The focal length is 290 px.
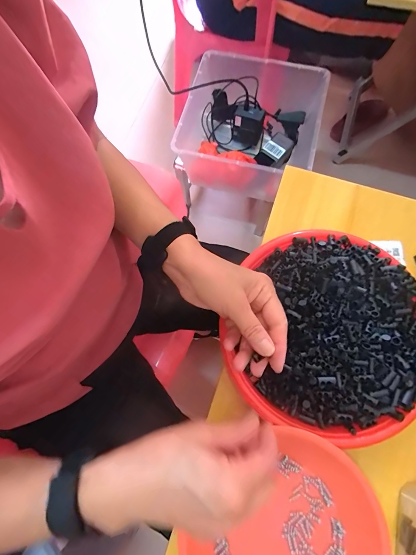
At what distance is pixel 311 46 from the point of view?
0.777m

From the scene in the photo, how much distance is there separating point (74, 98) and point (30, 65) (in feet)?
0.190

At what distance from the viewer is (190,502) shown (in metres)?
0.196

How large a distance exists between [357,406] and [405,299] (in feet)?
0.451

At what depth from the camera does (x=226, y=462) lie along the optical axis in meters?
0.208

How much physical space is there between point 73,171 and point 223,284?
16.3 cm

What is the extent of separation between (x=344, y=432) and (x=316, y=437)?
32 millimetres

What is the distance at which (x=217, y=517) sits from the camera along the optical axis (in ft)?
0.624

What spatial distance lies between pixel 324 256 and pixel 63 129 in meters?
0.294

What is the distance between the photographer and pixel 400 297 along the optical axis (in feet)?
1.112

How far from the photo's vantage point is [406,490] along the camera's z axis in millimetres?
310

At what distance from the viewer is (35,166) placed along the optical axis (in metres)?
0.229

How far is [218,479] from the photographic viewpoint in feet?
0.642

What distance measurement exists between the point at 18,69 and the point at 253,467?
1.076 feet

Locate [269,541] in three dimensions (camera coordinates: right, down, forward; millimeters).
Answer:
(63, 270, 291)

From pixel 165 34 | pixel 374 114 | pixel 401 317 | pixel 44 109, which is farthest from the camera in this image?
pixel 165 34

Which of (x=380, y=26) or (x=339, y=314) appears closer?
(x=339, y=314)

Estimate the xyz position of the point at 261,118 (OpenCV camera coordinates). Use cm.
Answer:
(13.2, -39.0, 72.0)

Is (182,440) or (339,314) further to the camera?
(339,314)

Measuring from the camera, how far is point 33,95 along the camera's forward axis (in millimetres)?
211

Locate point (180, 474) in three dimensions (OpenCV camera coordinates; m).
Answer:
(-0.019, 0.139, 0.200)

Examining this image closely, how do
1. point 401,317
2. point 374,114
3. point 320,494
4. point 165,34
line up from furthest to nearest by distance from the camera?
point 165,34 > point 374,114 > point 401,317 > point 320,494

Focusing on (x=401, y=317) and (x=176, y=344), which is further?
(x=176, y=344)
